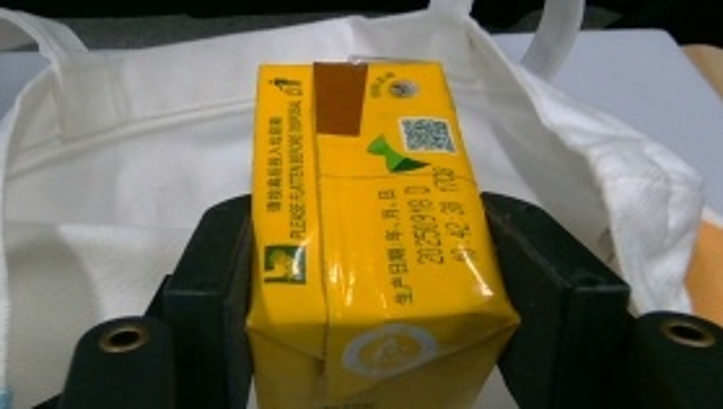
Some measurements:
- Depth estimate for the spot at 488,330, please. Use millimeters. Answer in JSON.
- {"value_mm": 79}
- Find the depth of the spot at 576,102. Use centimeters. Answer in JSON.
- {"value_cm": 17.9}
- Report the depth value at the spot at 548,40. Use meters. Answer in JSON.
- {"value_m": 0.265}
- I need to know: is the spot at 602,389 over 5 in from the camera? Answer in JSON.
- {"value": false}
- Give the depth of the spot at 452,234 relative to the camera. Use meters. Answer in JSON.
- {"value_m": 0.082}
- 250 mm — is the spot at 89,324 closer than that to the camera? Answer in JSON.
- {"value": true}
